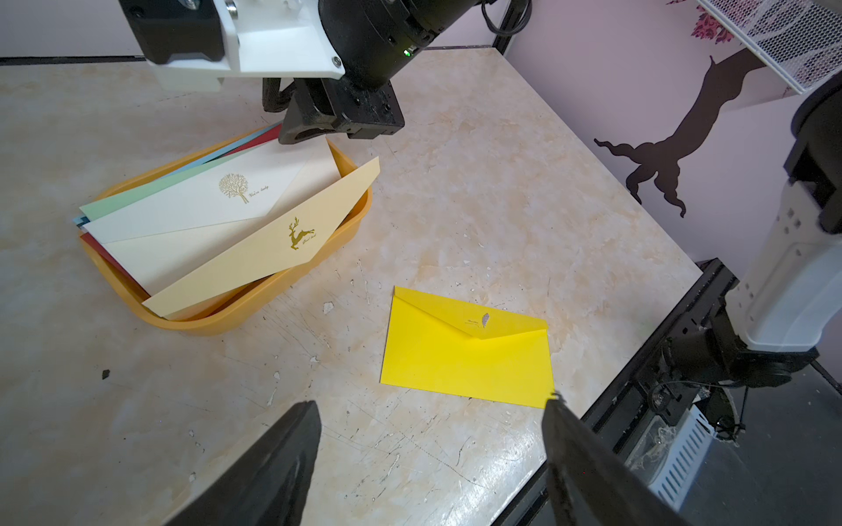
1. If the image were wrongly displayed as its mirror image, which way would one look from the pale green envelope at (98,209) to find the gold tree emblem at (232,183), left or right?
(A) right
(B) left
B
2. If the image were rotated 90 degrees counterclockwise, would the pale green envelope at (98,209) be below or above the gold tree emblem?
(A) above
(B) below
B
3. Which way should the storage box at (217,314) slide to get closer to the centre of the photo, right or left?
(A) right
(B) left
A
